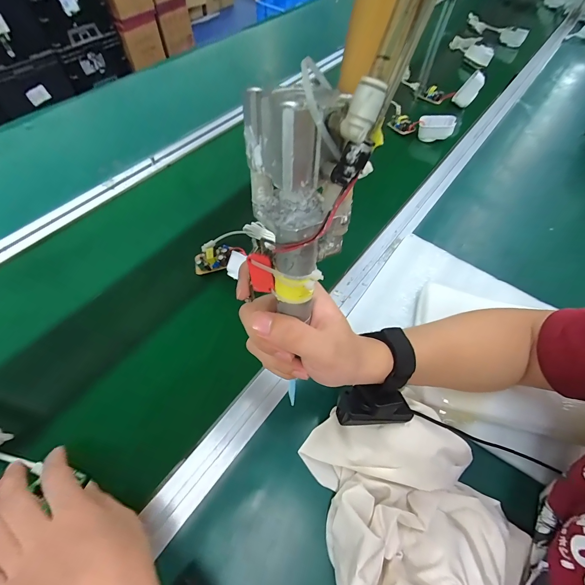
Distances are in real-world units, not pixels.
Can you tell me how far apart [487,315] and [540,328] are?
50 millimetres

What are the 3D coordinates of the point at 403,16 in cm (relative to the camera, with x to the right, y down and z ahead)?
(3.3, -8.1, 9.1)

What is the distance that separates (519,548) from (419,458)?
5.02 inches

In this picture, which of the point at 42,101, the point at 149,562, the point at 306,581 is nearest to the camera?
the point at 149,562

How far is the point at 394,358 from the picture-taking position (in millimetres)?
263

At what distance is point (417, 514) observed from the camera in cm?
27.8

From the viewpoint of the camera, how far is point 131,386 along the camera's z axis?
0.366 meters

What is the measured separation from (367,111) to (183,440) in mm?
381

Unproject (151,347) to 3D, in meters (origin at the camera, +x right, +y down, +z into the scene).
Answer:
(-0.182, 0.072, 0.391)

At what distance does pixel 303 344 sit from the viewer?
7.63 inches

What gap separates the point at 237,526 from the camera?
296 millimetres

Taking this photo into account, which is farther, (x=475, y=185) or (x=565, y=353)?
(x=475, y=185)

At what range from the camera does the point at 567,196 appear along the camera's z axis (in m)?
0.576

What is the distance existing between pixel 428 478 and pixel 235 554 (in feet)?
0.652

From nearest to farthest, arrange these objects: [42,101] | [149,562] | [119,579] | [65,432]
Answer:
[119,579] → [149,562] → [65,432] → [42,101]

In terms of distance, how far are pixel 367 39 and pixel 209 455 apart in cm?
36.7

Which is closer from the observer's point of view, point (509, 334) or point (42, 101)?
point (509, 334)

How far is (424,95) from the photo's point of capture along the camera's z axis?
2.614ft

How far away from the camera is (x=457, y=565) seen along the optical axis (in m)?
0.246

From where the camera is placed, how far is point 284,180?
129mm

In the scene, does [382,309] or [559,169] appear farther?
[559,169]

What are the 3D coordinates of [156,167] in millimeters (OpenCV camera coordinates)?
(-258, -236, 586)

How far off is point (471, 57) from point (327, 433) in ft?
3.924
